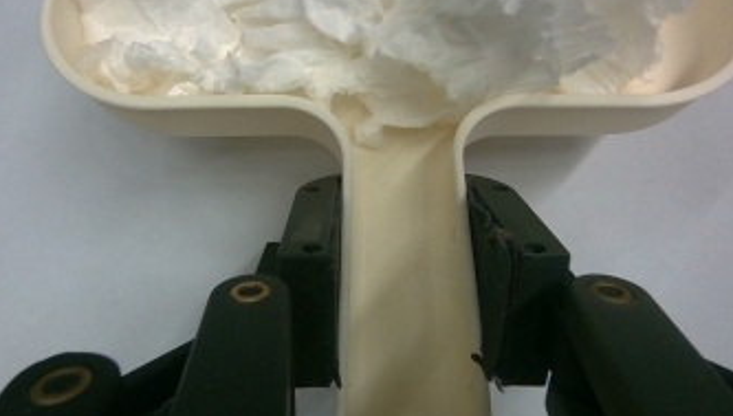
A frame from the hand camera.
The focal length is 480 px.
If I'm looking through this camera, how far away is the surface at (269, 12)?

It's about 11.9 centimeters away.

If I'm looking through this camera, how far away is the pan wall at (221, 113)?

It's about 9.4 centimeters away.

If I'm looking through this camera, how far away is the surface at (214, 331)?

It's about 6.1 centimeters away.

If I'm looking through this camera, how far away is the surface at (115, 69)?

It's about 10.7 centimeters away.

If I'm looking through this camera, how far away is the surface at (513, 36)?

It's about 10.9 centimeters away.

If I'm looking through this camera, how far away is the surface at (705, 185)?

It's about 15.1 centimeters away.

